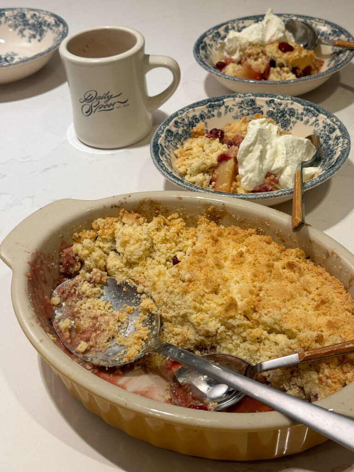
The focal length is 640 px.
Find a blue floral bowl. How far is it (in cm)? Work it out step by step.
Pixel: (249, 107)
Edge pixels: (153, 137), (348, 135)
Apparent size = sqrt((348 - 153)^2 + (137 - 135)^2) = 195 px
Physical size: about 17.2 cm
Distance from the camera = focal length * physical size / apparent size = 640 * 17.2 / 195 = 56.5 cm
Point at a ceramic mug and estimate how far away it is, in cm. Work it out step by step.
Pixel: (113, 85)
Edge pixels: (102, 26), (123, 146)
Apparent size = sqrt((123 - 102)^2 + (146 - 26)^2) = 122 px
Physical size: about 10.8 cm
Distance from the camera = focal length * physical size / apparent size = 640 * 10.8 / 122 = 56.7 cm
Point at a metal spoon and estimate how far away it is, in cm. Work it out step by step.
Pixel: (299, 187)
Edge pixels: (293, 231), (314, 134)
Apparent size = sqrt((314 - 293)^2 + (231 - 134)^2) = 99 px
Physical size: about 6.9 cm
Distance from the camera = focal length * physical size / apparent size = 640 * 6.9 / 99 = 44.6 cm
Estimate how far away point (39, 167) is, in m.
0.599
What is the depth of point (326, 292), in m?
0.420
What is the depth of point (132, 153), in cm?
59.9
